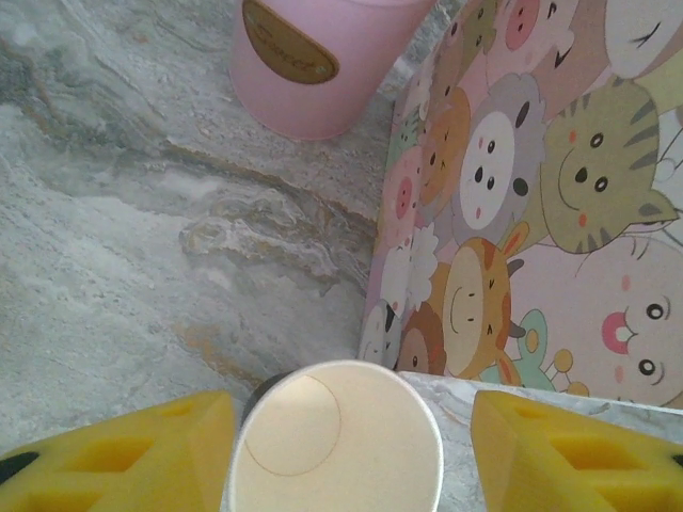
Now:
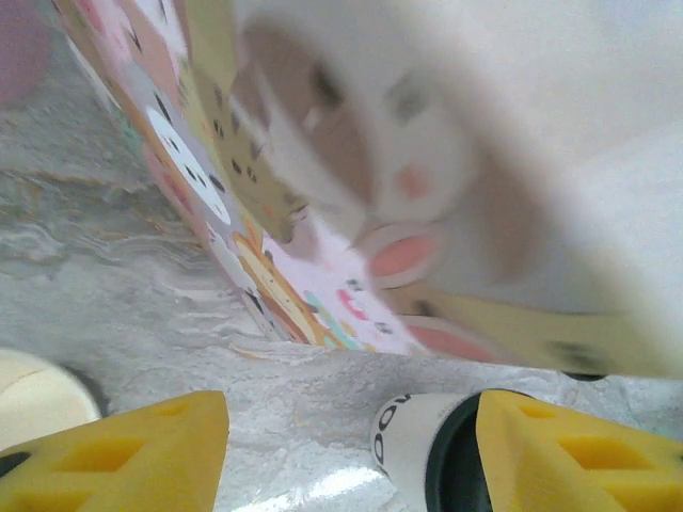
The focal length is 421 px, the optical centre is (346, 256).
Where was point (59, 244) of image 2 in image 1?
[334, 267]
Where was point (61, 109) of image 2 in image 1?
[363, 154]
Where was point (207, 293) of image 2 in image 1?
hidden
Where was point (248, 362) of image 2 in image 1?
[450, 423]
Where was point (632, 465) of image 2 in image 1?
on the gripper
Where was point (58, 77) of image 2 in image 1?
[367, 128]
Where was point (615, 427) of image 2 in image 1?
on the gripper
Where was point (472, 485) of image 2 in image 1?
out of view
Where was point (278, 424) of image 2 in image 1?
[460, 491]
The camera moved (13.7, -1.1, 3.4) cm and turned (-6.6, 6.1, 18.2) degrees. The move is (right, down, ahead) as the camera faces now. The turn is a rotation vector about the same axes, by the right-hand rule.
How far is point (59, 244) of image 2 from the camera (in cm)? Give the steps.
In image 1: (334, 267)
Lens distortion: small
With the camera's turn undone = (334, 267) rotated by (6.6, -6.1, -18.2) degrees = (286, 229)
Parallax in x = 286 - 59 = 227 px
Pixels from centre = 286 - 346 = -60 px
Depth = (focal length * move right - pixels from centre * move ahead) / parallax = (421 * 13.7 - (-60) * 3.4) / 227 = (5767.7 - (-204)) / 227 = 5971.7 / 227 = 26.3 cm
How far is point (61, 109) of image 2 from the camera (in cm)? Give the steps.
In image 1: (363, 154)
Lens distortion: small
With the camera's turn undone = (363, 154) rotated by (6.6, -6.1, -18.2) degrees = (277, 108)
Parallax in x = 277 - 61 = 216 px
Pixels from centre = 277 - 346 = -69 px
Depth = (focal length * move right - pixels from centre * move ahead) / parallax = (421 * 13.7 - (-69) * 3.4) / 216 = (5767.7 - (-234.6)) / 216 = 6002.3 / 216 = 27.8 cm
